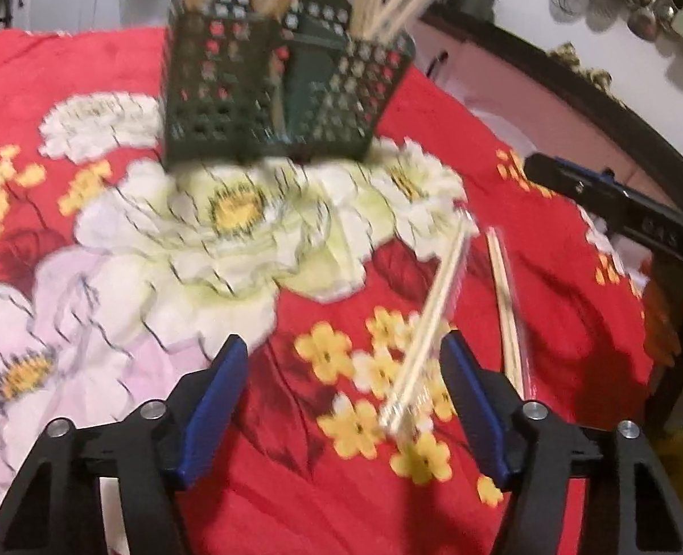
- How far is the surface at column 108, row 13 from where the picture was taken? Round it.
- 91 centimeters from the camera.
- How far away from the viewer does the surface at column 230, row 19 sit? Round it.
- About 15 centimeters.
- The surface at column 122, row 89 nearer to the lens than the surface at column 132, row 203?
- no
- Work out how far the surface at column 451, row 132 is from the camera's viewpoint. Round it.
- Its depth is about 40 centimeters.
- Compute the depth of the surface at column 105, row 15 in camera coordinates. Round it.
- Close to 91 centimeters.
